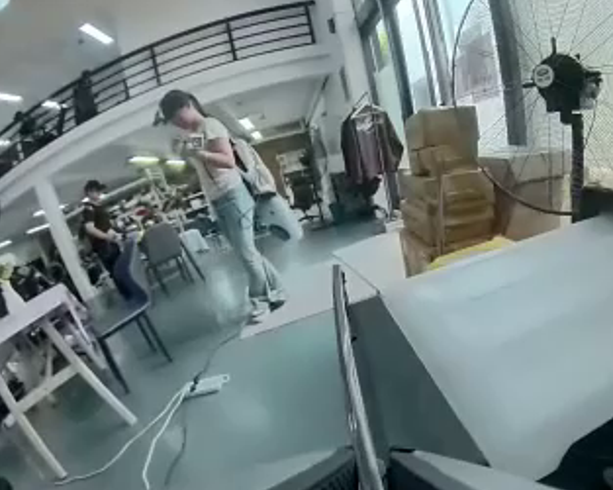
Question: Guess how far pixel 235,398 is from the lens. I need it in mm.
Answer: 1365 mm.

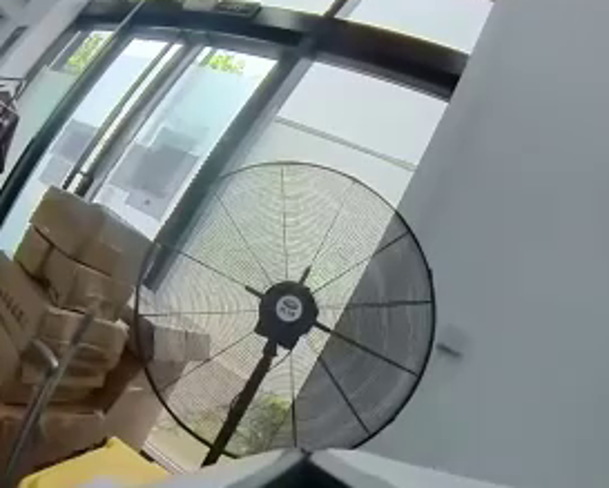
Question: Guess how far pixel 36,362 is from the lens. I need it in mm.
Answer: 664 mm.

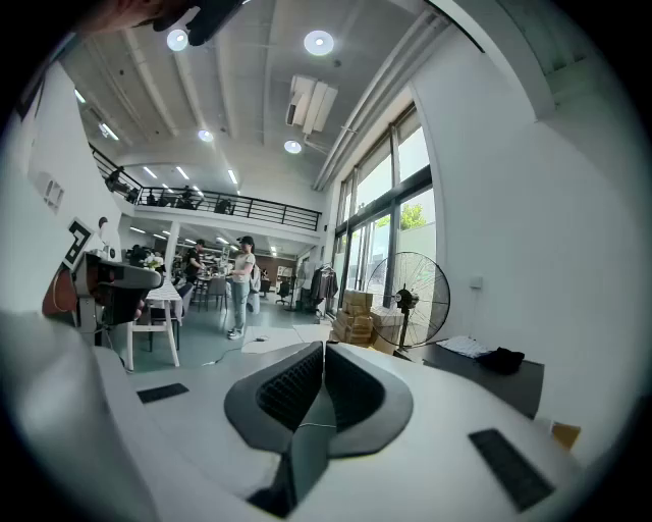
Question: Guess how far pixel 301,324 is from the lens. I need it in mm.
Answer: 3453 mm.

